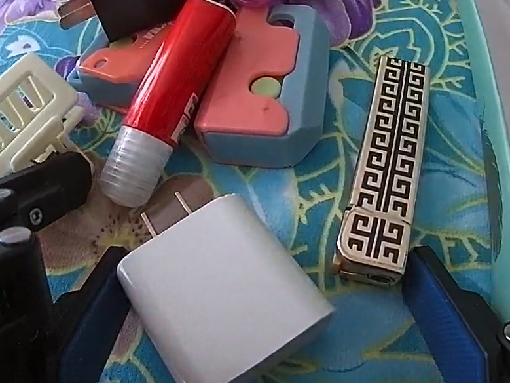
[request] Were the patterned lighter swapped with the white charger cube at (222,300), would the patterned lighter move toward the left side of the frame?
[reply] Yes
[request] If image x increased to the left instead, would the x of the white charger cube at (222,300) minus the x of the patterned lighter be positive or negative?
[reply] Positive
